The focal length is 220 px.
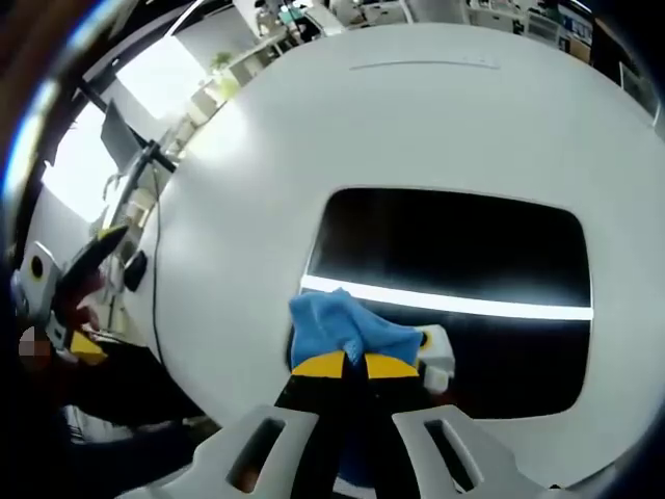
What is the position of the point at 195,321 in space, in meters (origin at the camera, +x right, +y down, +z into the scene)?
(-0.166, 0.076, 0.200)

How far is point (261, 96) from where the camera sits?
411 mm

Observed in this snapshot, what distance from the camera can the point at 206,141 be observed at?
0.418 metres

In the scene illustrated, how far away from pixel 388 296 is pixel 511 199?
0.127 m

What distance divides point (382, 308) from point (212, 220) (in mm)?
244

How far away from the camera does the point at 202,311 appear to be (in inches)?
7.94

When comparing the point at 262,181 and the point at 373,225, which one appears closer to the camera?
the point at 373,225

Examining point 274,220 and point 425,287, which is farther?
point 274,220

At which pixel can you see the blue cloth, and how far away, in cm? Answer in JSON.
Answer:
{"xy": [338, 324], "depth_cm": 11.5}

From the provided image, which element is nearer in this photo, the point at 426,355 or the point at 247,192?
the point at 426,355

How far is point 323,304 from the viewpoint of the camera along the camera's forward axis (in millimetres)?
121

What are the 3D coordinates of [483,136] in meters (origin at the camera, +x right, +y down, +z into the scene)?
(0.144, -0.121, 0.166)

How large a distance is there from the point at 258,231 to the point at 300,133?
0.150 metres

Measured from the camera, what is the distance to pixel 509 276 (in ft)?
0.380

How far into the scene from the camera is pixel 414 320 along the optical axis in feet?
0.425

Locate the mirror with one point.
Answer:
(457, 270)

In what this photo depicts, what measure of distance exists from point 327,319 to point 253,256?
12.0 centimetres

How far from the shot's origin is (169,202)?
0.363m

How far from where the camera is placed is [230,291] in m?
0.196
